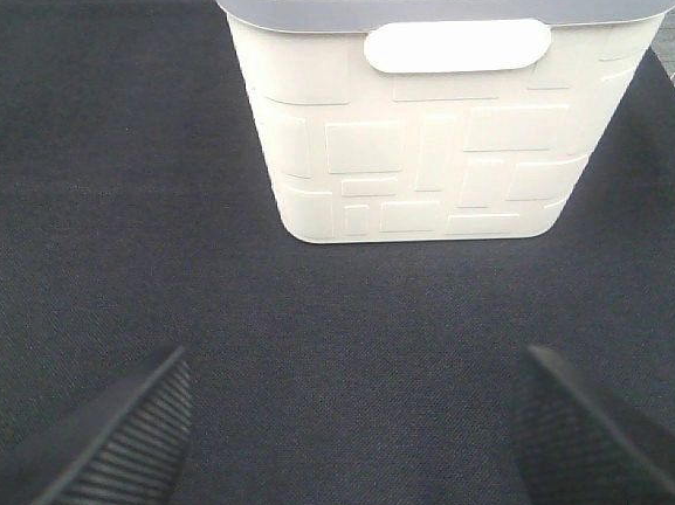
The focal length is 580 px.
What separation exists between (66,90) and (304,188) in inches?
11.81

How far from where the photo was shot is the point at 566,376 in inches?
3.83

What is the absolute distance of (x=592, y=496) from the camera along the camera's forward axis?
0.288 ft

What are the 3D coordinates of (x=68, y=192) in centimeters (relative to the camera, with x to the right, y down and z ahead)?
(-21.3, -4.8, 47.2)

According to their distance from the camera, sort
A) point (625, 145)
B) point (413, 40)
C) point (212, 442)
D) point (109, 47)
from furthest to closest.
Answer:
1. point (109, 47)
2. point (625, 145)
3. point (212, 442)
4. point (413, 40)

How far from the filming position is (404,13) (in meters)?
0.271

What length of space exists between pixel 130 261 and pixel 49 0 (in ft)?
1.269

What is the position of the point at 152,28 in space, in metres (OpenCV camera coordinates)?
(-0.192, -0.233, 0.611)

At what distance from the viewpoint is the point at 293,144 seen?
1.150ft

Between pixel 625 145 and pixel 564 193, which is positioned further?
pixel 625 145

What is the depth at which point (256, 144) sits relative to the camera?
1.663ft

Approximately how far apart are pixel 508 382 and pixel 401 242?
0.420 ft

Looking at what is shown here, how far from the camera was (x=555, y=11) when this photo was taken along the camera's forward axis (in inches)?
10.68

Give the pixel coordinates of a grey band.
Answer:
[445,7]

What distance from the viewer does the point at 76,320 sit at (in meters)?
0.401

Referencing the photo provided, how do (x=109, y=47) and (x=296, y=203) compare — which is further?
(x=109, y=47)

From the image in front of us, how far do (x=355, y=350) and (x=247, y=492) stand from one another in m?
0.107

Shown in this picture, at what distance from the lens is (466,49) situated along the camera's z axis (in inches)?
11.23
